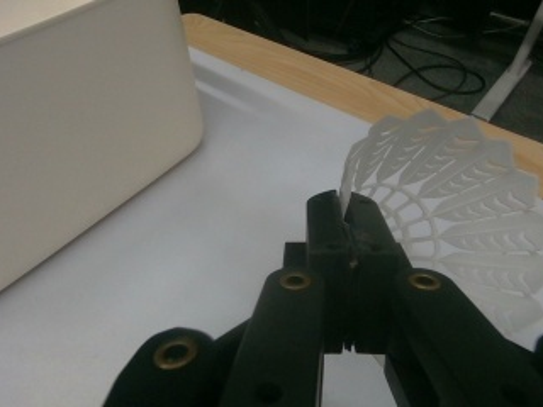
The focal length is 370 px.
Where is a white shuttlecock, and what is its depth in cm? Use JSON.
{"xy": [452, 211], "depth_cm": 15.8}
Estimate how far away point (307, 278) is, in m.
0.074
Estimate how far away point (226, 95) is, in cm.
38.2
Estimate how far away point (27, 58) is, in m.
0.179
